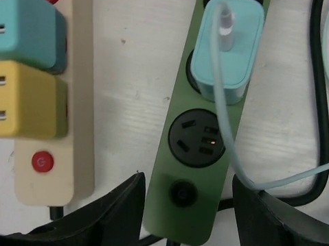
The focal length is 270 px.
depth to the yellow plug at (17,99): 136 mm.
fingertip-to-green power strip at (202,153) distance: 23 mm.
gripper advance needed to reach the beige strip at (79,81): 74 mm.
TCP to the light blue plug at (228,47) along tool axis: 29 mm.
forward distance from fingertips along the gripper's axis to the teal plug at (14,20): 55 mm.
